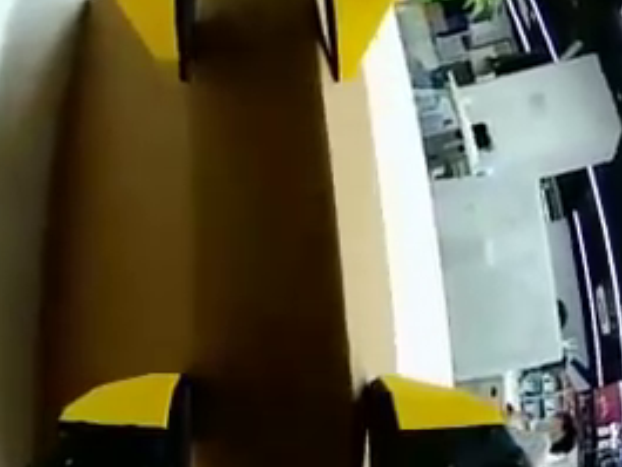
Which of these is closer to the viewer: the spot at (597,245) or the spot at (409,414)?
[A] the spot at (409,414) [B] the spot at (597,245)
[A]
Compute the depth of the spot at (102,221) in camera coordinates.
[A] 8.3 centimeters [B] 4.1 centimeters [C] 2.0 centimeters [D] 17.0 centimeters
[D]
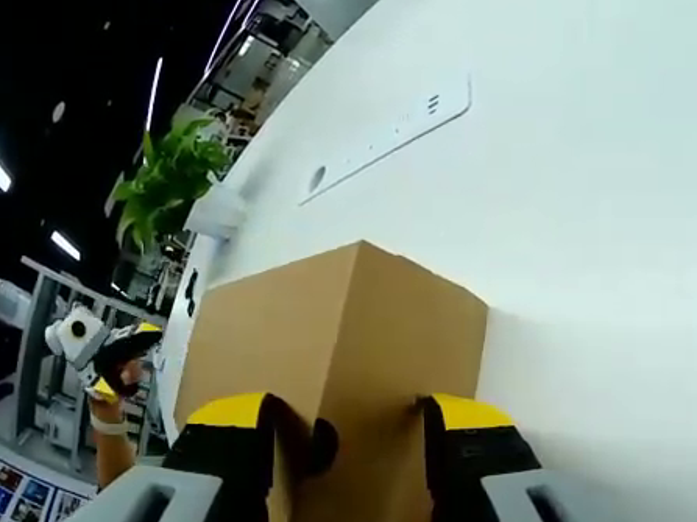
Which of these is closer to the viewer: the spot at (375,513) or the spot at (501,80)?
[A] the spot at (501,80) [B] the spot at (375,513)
[B]
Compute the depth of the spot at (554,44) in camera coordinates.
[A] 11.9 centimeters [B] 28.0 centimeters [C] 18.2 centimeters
[C]
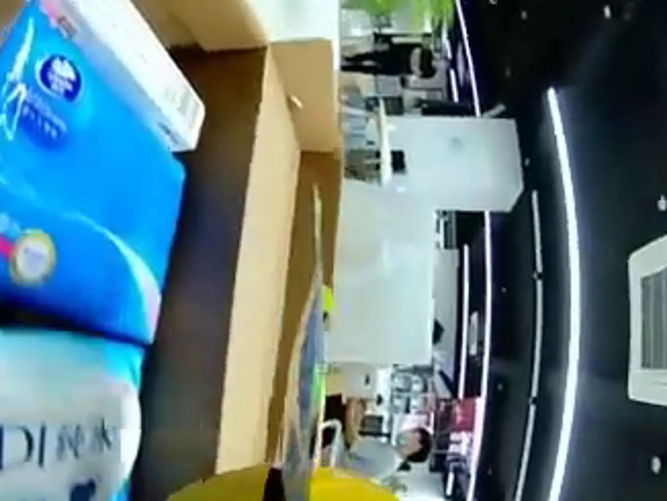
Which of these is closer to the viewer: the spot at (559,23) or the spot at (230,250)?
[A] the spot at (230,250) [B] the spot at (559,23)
[A]
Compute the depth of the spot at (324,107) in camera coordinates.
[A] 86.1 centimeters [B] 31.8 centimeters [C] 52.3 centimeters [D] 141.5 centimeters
[B]
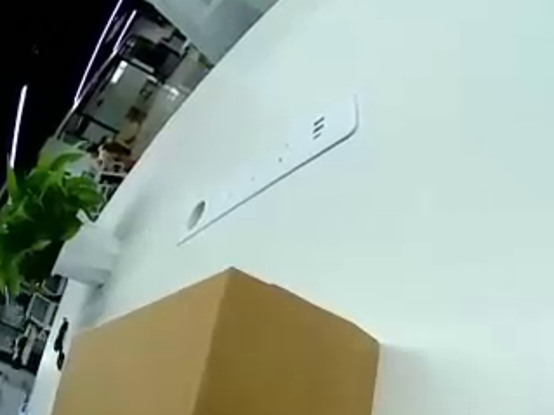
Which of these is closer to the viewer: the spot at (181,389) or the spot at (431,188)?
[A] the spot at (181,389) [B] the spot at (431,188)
[A]
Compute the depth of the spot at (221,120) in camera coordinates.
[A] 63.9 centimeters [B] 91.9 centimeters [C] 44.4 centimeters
[A]
